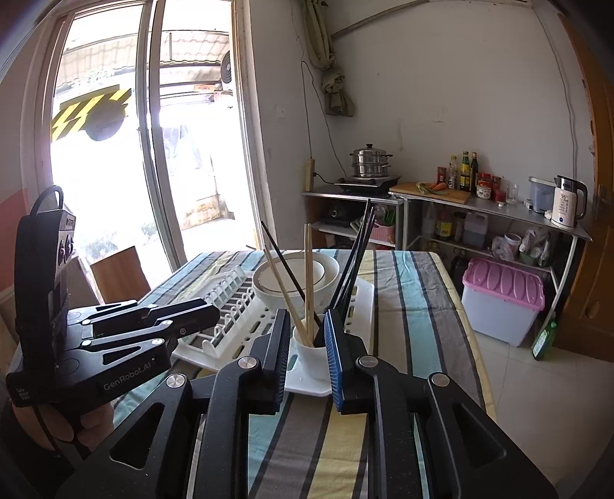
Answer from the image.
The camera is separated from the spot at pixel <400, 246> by 1.3 metres.
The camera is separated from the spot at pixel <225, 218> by 2.9 metres.
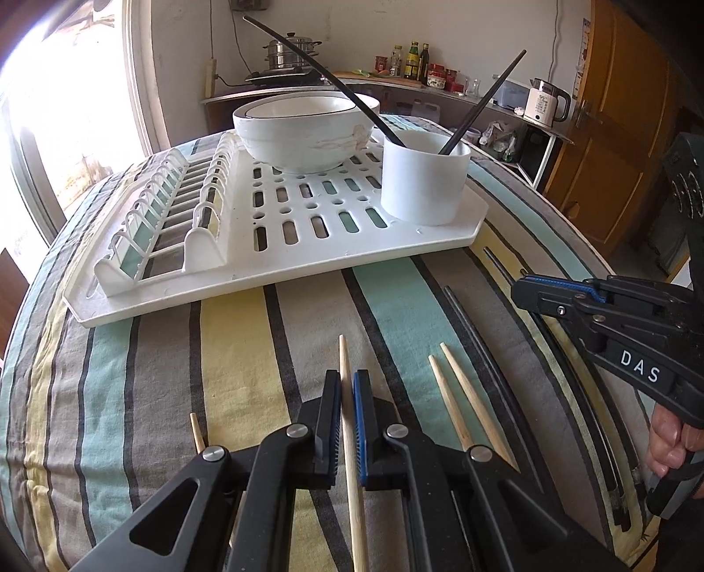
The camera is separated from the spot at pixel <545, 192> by 1.1 metres.
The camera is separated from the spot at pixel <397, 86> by 0.8 metres.
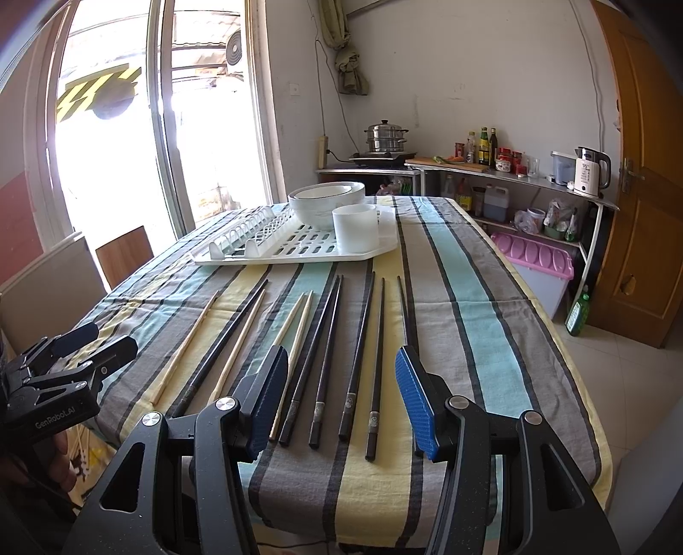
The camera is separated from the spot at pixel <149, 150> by 1.0 metres.
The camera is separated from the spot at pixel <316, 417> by 0.2 metres.
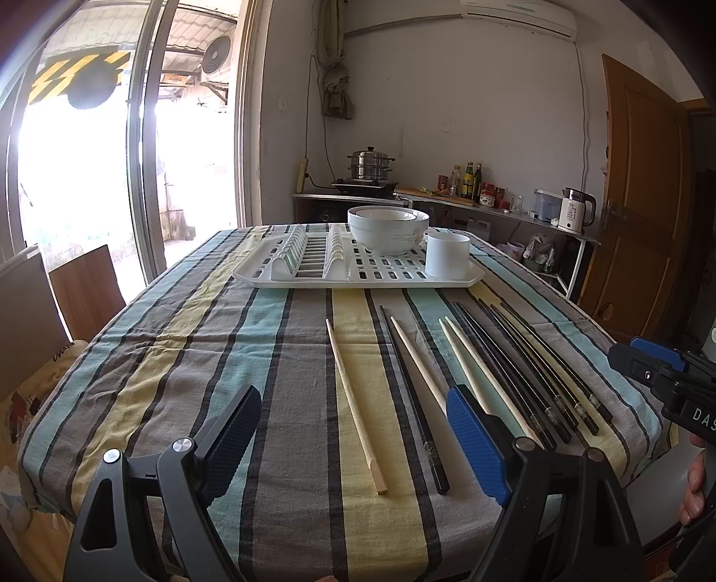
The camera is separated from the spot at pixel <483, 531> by 0.1 metres.
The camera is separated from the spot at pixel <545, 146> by 1.2 metres.
